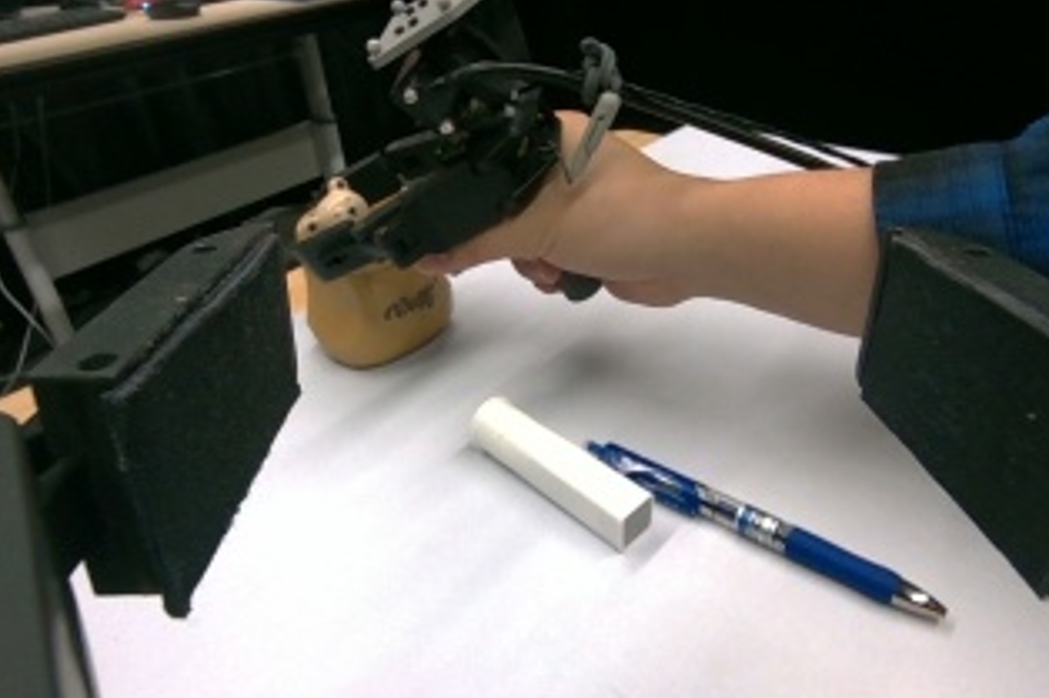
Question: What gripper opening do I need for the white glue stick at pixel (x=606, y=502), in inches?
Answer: 0.9 inches

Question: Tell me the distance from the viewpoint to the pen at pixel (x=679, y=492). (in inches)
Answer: 11.8 inches

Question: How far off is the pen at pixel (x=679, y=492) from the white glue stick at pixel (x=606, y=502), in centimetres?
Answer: 3.5 centimetres

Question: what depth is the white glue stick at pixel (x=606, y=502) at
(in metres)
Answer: 0.284 metres

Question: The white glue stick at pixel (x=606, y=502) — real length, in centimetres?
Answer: 9.2 centimetres

